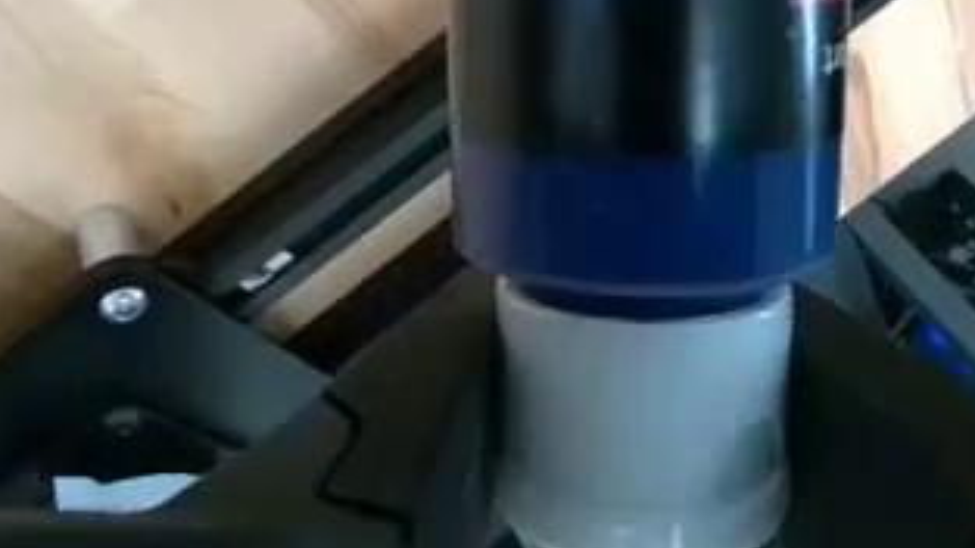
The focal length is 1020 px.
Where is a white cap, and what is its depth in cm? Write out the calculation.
Pixel: (643, 415)
Endpoints: (506, 425), (783, 431)
Apparent span = sqrt((783 - 506)^2 + (431 - 425)^2) = 277 px
Physical span: about 2.4 cm
Distance from the camera = focal length * physical span / apparent span = 1020 * 2.4 / 277 = 8.8 cm
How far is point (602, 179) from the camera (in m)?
0.079
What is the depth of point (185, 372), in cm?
24.1
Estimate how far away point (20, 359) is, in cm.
21.9
